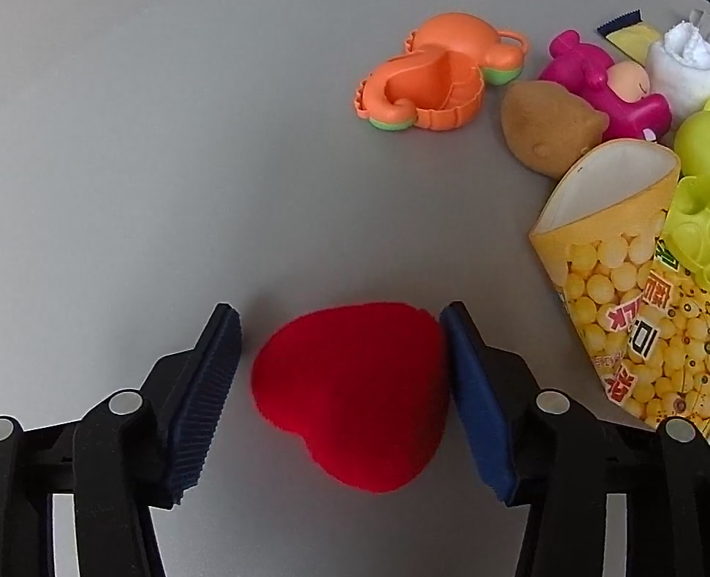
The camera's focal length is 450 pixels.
Tell me the distance from the viewpoint to the surface at <46, 153>.
(a) 16 centimetres (b) 25 centimetres
Answer: (a) 16 centimetres
Can you measure the surface at <304, 494> to the surface at <46, 153>?
(a) 11 centimetres (b) 29 centimetres (c) 6 centimetres (d) 18 centimetres
Answer: (d) 18 centimetres
Answer this for the image: the surface at <539, 347> closer to the camera than the surface at <120, 433>?
(a) Yes (b) No
Answer: (b) No
Relative to the camera, is the surface at <197, 308> farther off than the surface at <304, 494>?
(a) No (b) Yes
Answer: (b) Yes
How far from the camera would you say the surface at <243, 250> is?
(a) 27 centimetres (b) 99 centimetres (c) 14 centimetres (d) 52 centimetres
Answer: (c) 14 centimetres
